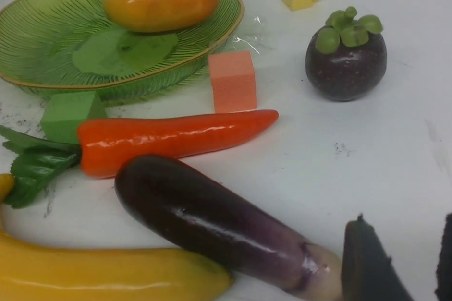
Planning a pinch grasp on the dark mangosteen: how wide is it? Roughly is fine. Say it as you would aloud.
six centimetres
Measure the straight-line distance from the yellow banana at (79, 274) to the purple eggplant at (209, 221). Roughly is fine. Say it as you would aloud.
seven centimetres
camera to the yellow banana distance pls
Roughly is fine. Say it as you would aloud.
twenty-two centimetres
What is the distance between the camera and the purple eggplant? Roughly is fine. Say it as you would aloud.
twenty-three centimetres
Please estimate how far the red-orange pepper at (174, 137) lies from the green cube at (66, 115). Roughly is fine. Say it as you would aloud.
eight centimetres
